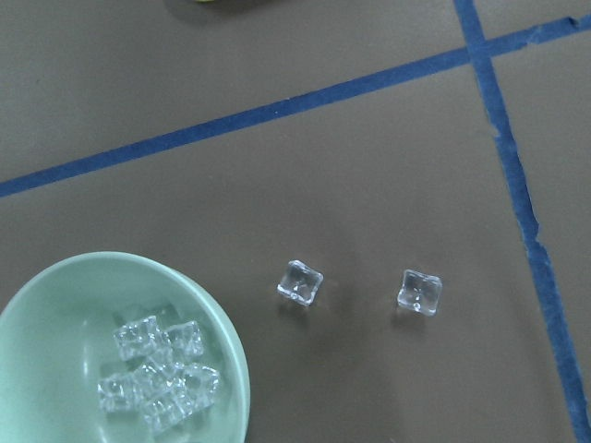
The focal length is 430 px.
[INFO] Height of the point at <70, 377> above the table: 1.6 cm
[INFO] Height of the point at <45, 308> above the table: 4.1 cm
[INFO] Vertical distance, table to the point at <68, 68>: 0.0 cm
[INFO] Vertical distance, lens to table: 23.5 cm
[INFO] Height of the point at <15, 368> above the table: 4.3 cm
